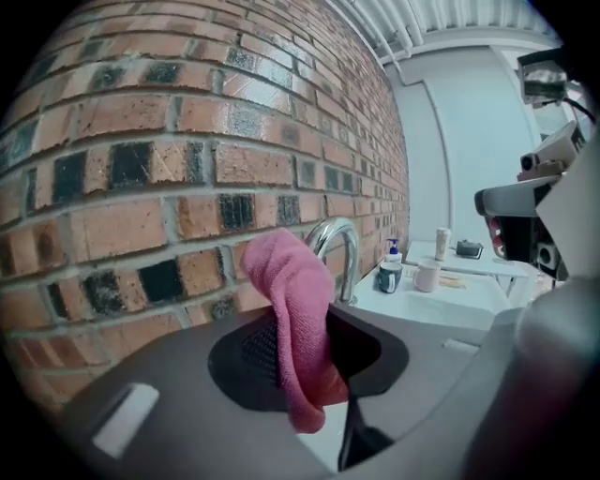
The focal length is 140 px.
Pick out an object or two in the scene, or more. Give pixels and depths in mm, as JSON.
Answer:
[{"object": "cloth", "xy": [295, 327], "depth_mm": 74}, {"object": "faucet", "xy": [350, 251], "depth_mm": 212}]

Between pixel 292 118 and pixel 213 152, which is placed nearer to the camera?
pixel 213 152

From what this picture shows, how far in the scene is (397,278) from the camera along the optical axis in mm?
398

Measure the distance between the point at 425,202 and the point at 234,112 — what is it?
1502 millimetres

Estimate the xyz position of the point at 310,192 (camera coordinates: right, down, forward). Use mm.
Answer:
(18, -80, 244)

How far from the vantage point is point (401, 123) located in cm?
96.6

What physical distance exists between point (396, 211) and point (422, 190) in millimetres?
682

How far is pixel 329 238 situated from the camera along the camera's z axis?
143 millimetres

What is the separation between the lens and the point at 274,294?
0.271 feet

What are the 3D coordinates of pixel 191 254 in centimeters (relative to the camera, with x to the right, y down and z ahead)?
(-11.9, 1.9, 13.2)

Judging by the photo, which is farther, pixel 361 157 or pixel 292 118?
pixel 361 157

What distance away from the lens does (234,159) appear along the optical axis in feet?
0.49

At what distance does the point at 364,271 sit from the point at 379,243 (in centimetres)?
16.1

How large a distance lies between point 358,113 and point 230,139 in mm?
442

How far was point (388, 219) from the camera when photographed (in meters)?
0.61

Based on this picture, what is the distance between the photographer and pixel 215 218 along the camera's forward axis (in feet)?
0.48

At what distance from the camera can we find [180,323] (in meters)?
0.12

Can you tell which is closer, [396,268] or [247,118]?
[247,118]
